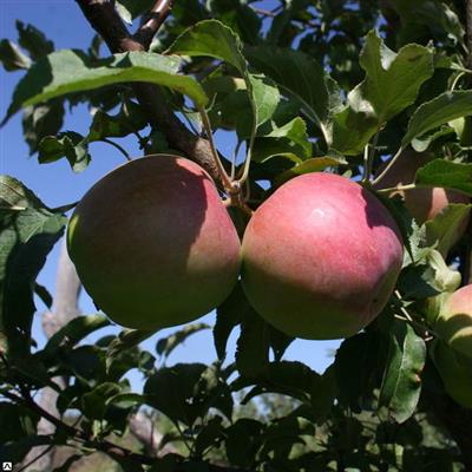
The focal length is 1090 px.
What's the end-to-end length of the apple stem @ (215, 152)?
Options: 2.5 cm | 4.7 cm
4.7 cm
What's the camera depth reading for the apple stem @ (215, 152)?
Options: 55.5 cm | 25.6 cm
55.5 cm
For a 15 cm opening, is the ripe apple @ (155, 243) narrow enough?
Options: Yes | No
Yes
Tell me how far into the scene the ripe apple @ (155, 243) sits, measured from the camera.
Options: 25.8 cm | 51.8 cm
51.8 cm
